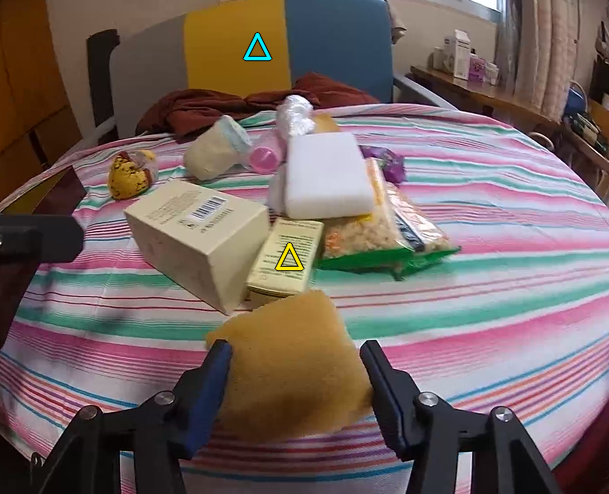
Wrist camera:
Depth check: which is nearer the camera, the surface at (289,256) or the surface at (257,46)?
the surface at (289,256)
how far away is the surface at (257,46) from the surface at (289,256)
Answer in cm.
approximately 97 centimetres
